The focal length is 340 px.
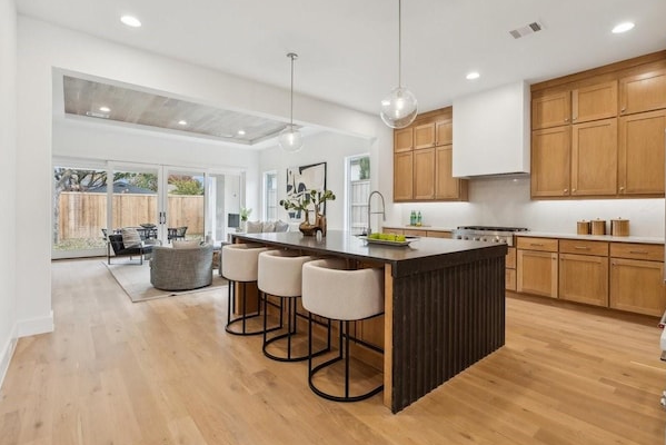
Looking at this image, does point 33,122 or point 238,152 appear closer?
point 33,122

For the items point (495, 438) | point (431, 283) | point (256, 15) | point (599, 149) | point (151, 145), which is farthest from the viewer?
point (151, 145)

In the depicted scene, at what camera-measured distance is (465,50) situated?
3708mm

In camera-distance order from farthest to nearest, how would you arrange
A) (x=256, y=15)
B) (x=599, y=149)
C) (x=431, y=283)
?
1. (x=599, y=149)
2. (x=256, y=15)
3. (x=431, y=283)

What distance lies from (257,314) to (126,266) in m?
4.45

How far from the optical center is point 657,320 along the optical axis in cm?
346

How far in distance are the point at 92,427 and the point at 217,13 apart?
3.24 m

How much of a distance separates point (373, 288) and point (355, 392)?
2.33 feet

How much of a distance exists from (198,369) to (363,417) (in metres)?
1.28

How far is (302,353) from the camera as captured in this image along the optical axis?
9.19 feet

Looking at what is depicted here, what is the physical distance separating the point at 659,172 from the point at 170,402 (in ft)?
16.3

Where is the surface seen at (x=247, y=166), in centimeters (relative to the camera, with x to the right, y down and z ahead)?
(-248, -163, 996)

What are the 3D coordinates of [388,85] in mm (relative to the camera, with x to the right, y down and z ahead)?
(763, -1880, 4677)

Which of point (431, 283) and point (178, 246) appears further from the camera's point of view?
point (178, 246)

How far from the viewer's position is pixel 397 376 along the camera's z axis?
2012mm

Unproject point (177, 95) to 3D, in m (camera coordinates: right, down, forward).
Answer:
(-1.82, -1.49, 4.03)

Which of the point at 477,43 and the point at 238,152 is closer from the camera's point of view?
the point at 477,43

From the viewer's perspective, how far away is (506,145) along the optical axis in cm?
464

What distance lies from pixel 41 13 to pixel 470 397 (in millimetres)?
4679

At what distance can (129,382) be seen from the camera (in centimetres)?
232

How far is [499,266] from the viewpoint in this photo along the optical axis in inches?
111

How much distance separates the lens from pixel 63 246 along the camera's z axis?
7643 millimetres

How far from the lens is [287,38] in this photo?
350cm
